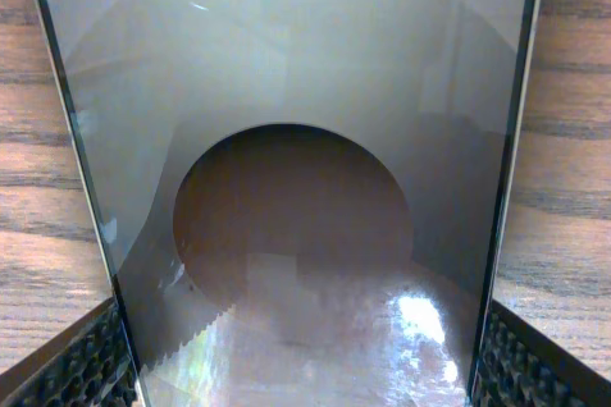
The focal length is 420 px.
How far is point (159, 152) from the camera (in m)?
0.074
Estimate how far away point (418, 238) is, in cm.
7.8
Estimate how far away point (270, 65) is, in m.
0.067
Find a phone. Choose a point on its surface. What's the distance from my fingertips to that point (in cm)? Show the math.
Where the fingertips would meet: pixel (309, 324), depth ≈ 9.5 cm
Phone: pixel (292, 79), depth ≈ 6.8 cm
Forward = object depth − fingertip depth = 6.8 − 9.5 = -2.7 cm
Right of the fingertips ≈ -0.3 cm
Down from the fingertips ≈ -5.0 cm
Distance = √(forward² + right² + down²) = √((-2.7)² + (-0.3)² + (-5.0)²) = 5.7 cm
